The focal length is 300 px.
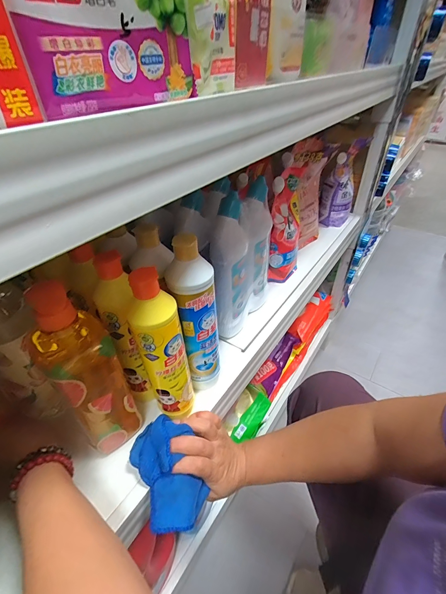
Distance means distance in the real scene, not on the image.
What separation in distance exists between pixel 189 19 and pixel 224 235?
245 mm

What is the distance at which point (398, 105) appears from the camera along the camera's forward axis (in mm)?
758

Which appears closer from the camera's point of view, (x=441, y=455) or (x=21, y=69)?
(x=21, y=69)

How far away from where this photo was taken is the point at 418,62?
2.268 feet

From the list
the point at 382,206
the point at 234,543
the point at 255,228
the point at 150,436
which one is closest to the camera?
the point at 150,436

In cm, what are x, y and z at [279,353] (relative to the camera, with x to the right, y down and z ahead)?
(17.7, 17.8, 92.7)

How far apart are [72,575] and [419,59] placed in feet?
3.428

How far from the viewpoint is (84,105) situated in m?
0.170

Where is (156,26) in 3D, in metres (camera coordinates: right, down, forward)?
(-0.042, -0.168, 0.184)

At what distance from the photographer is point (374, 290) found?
1.455 metres

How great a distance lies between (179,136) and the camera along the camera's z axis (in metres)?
0.205

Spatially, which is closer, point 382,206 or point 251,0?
point 251,0

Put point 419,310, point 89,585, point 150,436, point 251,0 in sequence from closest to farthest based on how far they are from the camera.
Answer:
point 89,585
point 251,0
point 150,436
point 419,310

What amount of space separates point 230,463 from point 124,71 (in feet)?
1.420

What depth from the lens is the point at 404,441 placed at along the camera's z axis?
31.9cm

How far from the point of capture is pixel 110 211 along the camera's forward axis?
179mm

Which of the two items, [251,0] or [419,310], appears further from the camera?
[419,310]

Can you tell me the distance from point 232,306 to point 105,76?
0.366m

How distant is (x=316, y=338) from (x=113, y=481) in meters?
0.883

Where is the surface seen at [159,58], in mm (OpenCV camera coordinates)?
(-41, -155, 193)

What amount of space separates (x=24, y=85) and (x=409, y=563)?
16.35 inches

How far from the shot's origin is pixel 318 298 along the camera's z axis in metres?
1.061

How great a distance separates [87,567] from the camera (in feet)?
0.761
